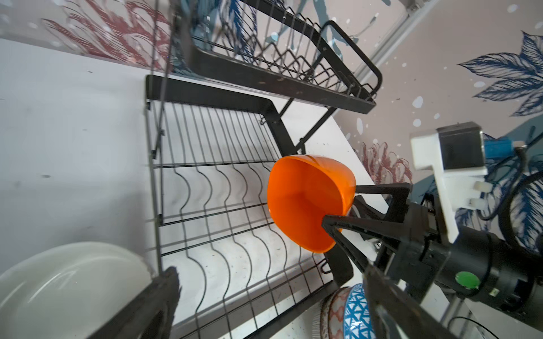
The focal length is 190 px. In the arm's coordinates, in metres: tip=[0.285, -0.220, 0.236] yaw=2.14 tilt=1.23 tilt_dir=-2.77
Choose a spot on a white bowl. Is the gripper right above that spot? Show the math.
White bowl: at (67, 287)
Spot straight below the gripper: (184, 317)
Error right in the picture ~ -0.117 m
Error up in the picture ~ 0.016 m
Picture right, in the arm's axes = (cos(yaw), sin(yaw)) = (cos(2.14), sin(2.14)) = (-0.539, 0.842)
Picture up, in the arm's axes = (-sin(yaw), cos(yaw)) = (-0.842, -0.539)
Move = error right * picture right + error up * picture up = -0.117 * (-0.539, 0.842) + 0.016 * (-0.842, -0.539) = (0.050, -0.107) m
Target = tip + move = (0.285, -0.220) + (0.050, -0.107) = (0.335, -0.327) m
Distance to move = sqrt(0.050**2 + (-0.107)**2) = 0.118 m
Lined up (within 0.02 m)? 0.118 >= 0.02, so no
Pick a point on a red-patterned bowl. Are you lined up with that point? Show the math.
Red-patterned bowl: at (338, 315)
Spot straight below the gripper: (184, 317)
Error right in the picture ~ 0.176 m
Error up in the picture ~ -0.001 m
Picture right, in the arm's axes = (cos(yaw), sin(yaw)) = (cos(2.14), sin(2.14)) = (-0.539, 0.842)
Picture up, in the arm's axes = (-sin(yaw), cos(yaw)) = (-0.842, -0.539)
Move = error right * picture right + error up * picture up = 0.176 * (-0.539, 0.842) + (-0.001) * (-0.842, -0.539) = (-0.094, 0.149) m
Target = tip + move = (0.285, -0.220) + (-0.094, 0.149) = (0.191, -0.071) m
Distance to move = sqrt((-0.094)**2 + 0.149**2) = 0.176 m
Lined up (within 0.02 m)? 0.176 >= 0.02, so no
